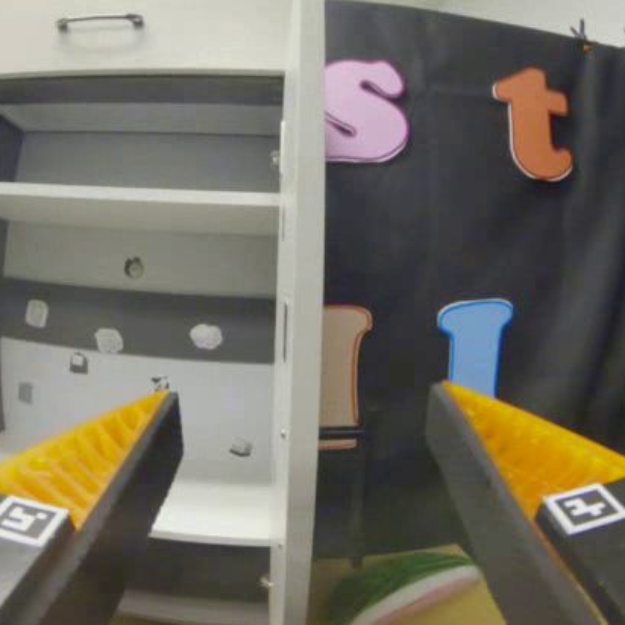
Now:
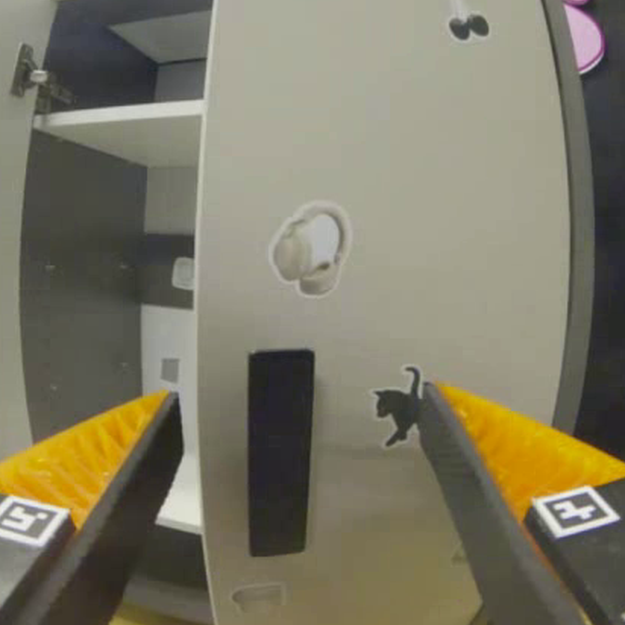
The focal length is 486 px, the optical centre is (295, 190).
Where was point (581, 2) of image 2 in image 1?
[395, 95]
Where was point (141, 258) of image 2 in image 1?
[0, 298]
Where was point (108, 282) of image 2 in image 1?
out of view
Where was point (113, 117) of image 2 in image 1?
out of view
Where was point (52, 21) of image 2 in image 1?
out of view
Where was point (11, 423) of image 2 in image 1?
out of view
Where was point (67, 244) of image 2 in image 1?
out of view
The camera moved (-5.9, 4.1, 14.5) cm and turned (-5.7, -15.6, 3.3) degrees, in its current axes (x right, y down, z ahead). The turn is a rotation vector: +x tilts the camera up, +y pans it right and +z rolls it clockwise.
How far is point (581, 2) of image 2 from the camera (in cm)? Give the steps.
Same point in image 1: (395, 95)
Lens distortion: too large to triangulate
Depth by eye ≈ 62.7 cm
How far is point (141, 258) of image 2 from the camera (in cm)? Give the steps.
Same point in image 1: (0, 298)
Lens distortion: too large to triangulate
Depth by eye ≈ 66.8 cm
